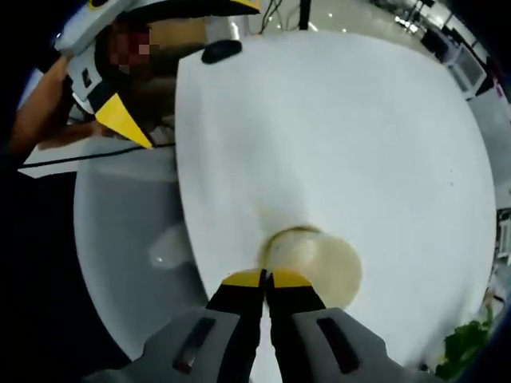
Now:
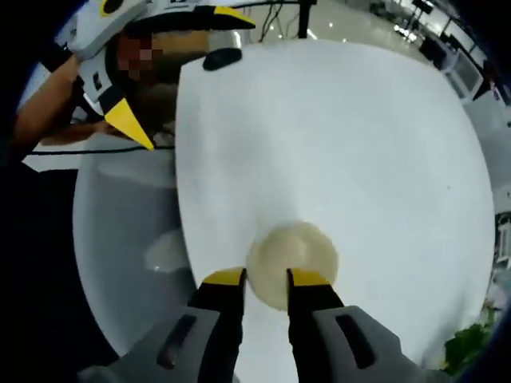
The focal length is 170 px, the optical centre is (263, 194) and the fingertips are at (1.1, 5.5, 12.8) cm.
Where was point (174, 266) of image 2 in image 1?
[178, 260]
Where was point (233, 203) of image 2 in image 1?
[238, 200]
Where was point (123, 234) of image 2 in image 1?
[125, 232]
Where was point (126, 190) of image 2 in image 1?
[126, 188]
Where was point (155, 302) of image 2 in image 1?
[161, 298]
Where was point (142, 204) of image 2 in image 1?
[144, 201]
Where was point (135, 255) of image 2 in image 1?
[138, 253]
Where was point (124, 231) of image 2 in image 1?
[126, 230]
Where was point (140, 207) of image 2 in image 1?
[142, 204]
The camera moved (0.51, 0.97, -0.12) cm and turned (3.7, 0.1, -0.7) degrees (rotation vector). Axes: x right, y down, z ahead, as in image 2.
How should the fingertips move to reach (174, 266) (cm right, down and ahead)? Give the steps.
Same point in image 1: (178, 260)
Lens distortion: too large to triangulate
Depth ≈ 25.6 cm
Right of the camera ≈ -16.1 cm
Down from the camera ≈ 13.0 cm
From the fingertips = (right, down, depth) - fingertips = (-16.1, 13.0, 25.6) - (1.1, 5.5, 12.8) = (-17.2, 7.5, 12.8) cm
Between the fingers? no
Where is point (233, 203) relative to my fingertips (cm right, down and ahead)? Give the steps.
Same point in image 1: (238, 200)
Lens distortion: small
Without the rotation = (238, 200) rotated by (-3.7, -0.1, 0.7) degrees = (237, 211)
Shift in y = 211 - 203 = 8 px, too small to triangulate
Depth ≈ 25.6 cm
Right of the camera = (x - centre x) * depth / focal length = (233 - 263) * 25.6 / 170 = -4.5 cm
Down from the camera = (y - centre y) * depth / focal length = (203 - 194) * 25.6 / 170 = 1.4 cm
From the fingertips = (right, down, depth) - fingertips = (-4.5, 1.4, 25.6) - (1.1, 5.5, 12.8) = (-5.6, -4.1, 12.8) cm
Between the fingers? no
